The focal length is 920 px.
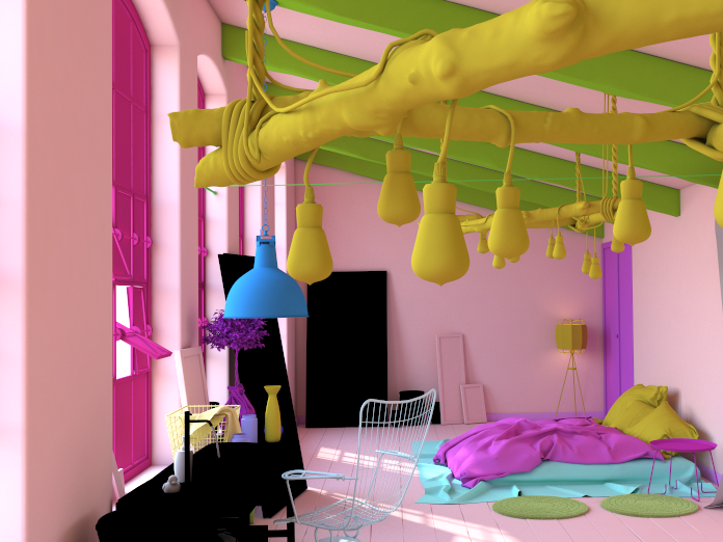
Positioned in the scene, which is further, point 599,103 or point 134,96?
point 599,103

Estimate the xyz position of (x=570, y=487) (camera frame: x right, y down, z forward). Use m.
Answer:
(1.97, 2.04, 8.56)

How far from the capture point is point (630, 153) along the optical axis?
245 centimetres

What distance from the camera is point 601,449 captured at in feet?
29.0

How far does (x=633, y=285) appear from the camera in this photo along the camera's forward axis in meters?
11.6

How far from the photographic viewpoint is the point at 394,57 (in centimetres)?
160

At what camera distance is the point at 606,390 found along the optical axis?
43.2 ft

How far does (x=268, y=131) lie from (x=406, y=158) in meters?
0.33

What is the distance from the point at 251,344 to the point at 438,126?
449 cm

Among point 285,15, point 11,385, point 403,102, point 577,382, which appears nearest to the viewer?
point 403,102

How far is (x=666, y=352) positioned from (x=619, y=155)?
3.38 meters

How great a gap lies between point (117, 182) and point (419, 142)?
4.69 metres

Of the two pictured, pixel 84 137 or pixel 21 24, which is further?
pixel 84 137

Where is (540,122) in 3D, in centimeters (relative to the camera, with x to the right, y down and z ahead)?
(44, -37, 226)

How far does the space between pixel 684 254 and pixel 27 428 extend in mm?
7536

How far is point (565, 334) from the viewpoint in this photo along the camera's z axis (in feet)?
42.0

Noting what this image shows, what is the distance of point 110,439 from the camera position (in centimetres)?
469

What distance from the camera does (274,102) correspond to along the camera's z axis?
7.15 feet

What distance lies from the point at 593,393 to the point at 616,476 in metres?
4.71

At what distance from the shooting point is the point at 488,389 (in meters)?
13.3

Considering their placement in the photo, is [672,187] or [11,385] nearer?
[11,385]

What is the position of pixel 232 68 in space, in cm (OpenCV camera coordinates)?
(-115, -181, 831)

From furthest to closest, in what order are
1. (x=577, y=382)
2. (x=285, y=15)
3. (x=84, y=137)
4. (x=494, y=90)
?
(x=577, y=382) > (x=494, y=90) > (x=285, y=15) > (x=84, y=137)
